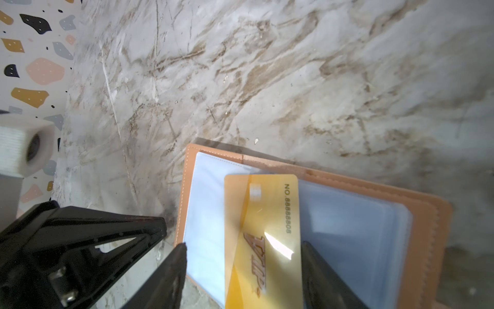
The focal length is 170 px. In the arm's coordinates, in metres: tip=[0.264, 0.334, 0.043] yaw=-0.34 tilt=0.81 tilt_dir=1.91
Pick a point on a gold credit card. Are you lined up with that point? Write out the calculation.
Gold credit card: at (263, 263)
Where the gripper would land if it went straight down: (255, 245)
Offset right in the image ≈ 0.005 m
Offset up in the image ≈ -0.009 m
Image right, in the arm's axes = (cos(yaw), sin(yaw)) = (cos(-0.34), sin(-0.34)) = (0.943, -0.333)
Image up, in the arm's axes = (-sin(yaw), cos(yaw)) = (0.333, 0.943)
Move = offset right × image right + offset up × image up = 0.005 × (0.943, -0.333) + (-0.009) × (0.333, 0.943) = (0.002, -0.010) m
Goal = tip + move = (0.264, 0.334) + (0.002, -0.010) = (0.266, 0.324) m
Distance to move = √(0.002² + (-0.010)²) = 0.010 m
Lined up (within 0.02 m)? 0.010 < 0.02, so yes
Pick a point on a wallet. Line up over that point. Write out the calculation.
Wallet: at (429, 210)
Where the gripper would land if it went straight down: (255, 245)
Offset right in the image ≈ 0.079 m
Offset up in the image ≈ 0.025 m
Image right, in the arm's axes = (cos(yaw), sin(yaw)) = (cos(-0.34), sin(-0.34)) = (0.943, -0.333)
Image up, in the arm's axes = (-sin(yaw), cos(yaw)) = (0.333, 0.943)
Move = offset right × image right + offset up × image up = 0.079 × (0.943, -0.333) + 0.025 × (0.333, 0.943) = (0.083, -0.003) m
Goal = tip + move = (0.264, 0.334) + (0.083, -0.003) = (0.347, 0.331) m
Distance to move = √(0.083² + (-0.003)²) = 0.083 m
Already lined up (within 0.02 m)? 0.083 ≥ 0.02, so no
